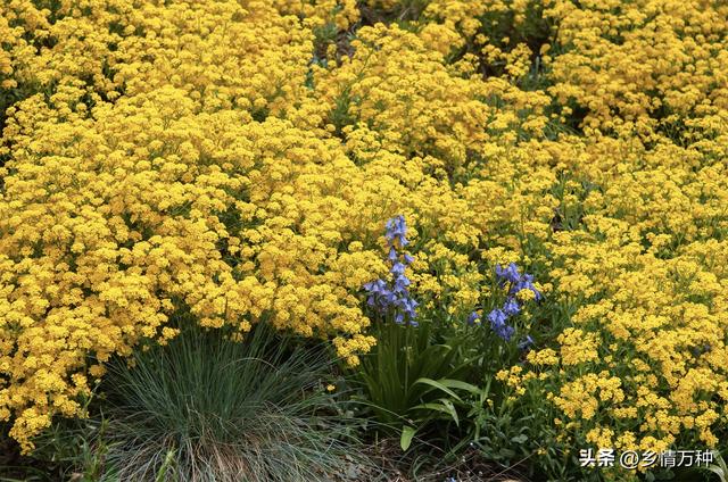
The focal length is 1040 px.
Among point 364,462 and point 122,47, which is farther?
point 122,47

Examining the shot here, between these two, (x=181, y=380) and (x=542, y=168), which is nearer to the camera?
(x=181, y=380)

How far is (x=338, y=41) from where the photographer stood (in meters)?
8.80

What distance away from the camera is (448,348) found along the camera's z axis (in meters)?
5.40

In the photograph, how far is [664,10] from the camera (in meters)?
8.80

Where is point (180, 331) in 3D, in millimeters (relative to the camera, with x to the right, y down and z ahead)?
(-890, 438, 5043)

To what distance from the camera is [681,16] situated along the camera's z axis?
28.6 feet

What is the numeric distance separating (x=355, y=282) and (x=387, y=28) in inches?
147

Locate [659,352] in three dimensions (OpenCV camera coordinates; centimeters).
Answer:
(141, 54, 498)

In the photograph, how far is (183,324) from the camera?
521 centimetres

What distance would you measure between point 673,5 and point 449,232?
3838 millimetres

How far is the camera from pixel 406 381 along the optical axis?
534 centimetres

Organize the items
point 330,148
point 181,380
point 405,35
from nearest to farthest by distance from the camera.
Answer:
point 181,380, point 330,148, point 405,35

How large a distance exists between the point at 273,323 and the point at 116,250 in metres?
0.86

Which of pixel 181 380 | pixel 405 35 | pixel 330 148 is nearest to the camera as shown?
pixel 181 380

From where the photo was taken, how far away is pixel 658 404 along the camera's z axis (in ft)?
15.9

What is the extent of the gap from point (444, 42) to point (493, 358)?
3.50 metres

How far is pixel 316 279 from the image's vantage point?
17.7ft

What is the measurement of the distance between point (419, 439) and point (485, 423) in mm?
371

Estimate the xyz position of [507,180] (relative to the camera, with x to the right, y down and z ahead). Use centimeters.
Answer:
(93, -39, 670)

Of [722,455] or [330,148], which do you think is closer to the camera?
[722,455]

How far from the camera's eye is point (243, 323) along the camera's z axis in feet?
16.5

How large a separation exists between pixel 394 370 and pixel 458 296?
539 mm
